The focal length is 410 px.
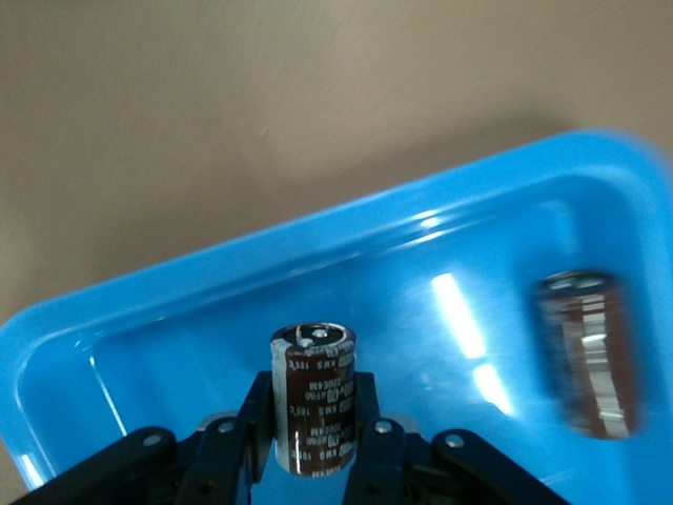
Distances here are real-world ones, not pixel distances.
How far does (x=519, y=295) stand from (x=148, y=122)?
16.8 centimetres

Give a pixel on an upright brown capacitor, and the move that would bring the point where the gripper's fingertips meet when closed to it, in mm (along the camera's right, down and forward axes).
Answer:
[312,392], offset (2, -18, -32)

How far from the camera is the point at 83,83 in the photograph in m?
0.16

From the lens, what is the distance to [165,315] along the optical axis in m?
0.17

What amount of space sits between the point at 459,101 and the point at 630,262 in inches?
3.52

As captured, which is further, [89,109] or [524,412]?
[524,412]

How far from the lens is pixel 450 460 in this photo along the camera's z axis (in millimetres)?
103

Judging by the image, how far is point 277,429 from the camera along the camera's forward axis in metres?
0.14

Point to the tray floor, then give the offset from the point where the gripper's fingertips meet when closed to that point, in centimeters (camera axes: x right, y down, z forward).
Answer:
(190, 348), offset (-5.4, -2.2, 1.2)

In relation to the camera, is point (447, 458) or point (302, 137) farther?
point (302, 137)

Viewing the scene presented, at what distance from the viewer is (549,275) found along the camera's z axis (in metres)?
0.17

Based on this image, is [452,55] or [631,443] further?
[631,443]

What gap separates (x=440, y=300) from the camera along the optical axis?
17.3 centimetres

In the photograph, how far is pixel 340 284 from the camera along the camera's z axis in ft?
0.56

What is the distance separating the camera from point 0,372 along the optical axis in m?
0.15

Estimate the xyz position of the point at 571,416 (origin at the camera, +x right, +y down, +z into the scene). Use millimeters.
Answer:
(96, 66, 168)

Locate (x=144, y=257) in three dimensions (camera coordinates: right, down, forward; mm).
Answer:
(-83, 0, 172)

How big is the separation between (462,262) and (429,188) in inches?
1.91

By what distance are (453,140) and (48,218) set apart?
0.17m
